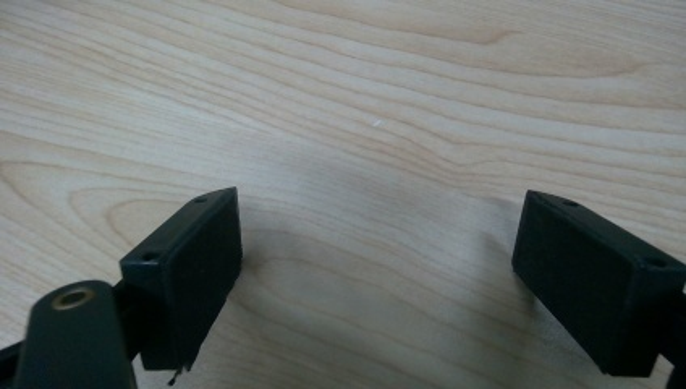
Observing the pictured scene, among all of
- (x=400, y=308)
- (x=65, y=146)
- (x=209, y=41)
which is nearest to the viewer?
(x=400, y=308)

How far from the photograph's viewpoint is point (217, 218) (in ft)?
0.258

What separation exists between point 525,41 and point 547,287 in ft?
0.364

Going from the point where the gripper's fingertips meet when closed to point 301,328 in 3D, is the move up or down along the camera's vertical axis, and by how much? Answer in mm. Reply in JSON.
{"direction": "down", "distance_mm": 30}

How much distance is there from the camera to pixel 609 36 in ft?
0.480

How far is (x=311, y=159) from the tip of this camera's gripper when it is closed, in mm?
27

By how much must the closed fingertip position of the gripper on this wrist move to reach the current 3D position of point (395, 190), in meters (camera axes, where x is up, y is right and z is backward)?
(0.008, 0.008, -0.001)

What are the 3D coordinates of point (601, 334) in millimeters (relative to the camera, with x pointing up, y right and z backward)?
(-27, 49, -66)

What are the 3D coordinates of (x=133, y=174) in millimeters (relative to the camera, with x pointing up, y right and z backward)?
(7, -70, -117)

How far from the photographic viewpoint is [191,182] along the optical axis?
0.377 feet

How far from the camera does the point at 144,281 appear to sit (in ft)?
0.199

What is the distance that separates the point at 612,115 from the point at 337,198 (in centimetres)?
10.6

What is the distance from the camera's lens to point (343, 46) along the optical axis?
0.144 metres

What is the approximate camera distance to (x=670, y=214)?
0.109 metres

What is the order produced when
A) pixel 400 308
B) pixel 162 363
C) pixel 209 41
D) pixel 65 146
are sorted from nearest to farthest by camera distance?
pixel 162 363, pixel 400 308, pixel 65 146, pixel 209 41

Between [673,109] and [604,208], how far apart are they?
2.19 inches

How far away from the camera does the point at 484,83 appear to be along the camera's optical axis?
13.4 centimetres

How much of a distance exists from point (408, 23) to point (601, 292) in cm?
12.6

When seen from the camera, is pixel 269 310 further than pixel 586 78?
No

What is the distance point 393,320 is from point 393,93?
81 mm

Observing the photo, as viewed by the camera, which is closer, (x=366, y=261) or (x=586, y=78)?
(x=366, y=261)

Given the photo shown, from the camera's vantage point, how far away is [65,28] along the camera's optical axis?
150 mm

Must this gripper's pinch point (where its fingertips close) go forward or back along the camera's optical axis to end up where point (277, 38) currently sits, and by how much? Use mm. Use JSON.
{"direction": "forward", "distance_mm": 34}

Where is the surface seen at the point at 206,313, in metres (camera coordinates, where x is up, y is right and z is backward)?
(-0.025, -0.028, -0.073)

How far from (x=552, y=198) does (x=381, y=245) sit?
0.047 m

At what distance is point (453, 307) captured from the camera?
0.097 m

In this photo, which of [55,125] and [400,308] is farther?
[55,125]
